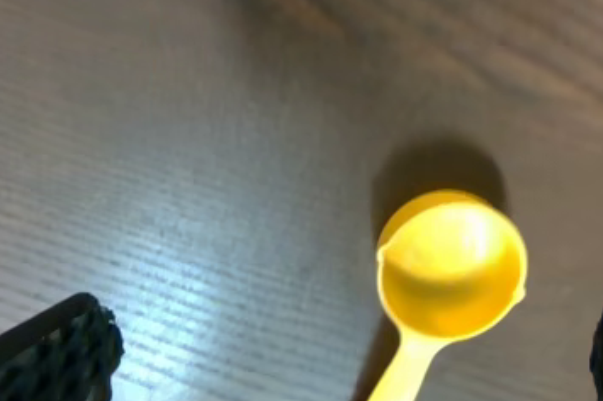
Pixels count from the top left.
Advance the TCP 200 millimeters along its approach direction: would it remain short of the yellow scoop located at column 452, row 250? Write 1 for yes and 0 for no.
0
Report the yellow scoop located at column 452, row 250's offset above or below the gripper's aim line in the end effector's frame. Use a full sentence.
The up/down move of the end effector in its own frame that lines it up with the yellow scoop located at column 452, row 250 is 92 millimeters down.
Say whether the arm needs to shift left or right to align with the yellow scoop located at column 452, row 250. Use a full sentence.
To grasp the yellow scoop located at column 452, row 250, the jaws have to slide right.
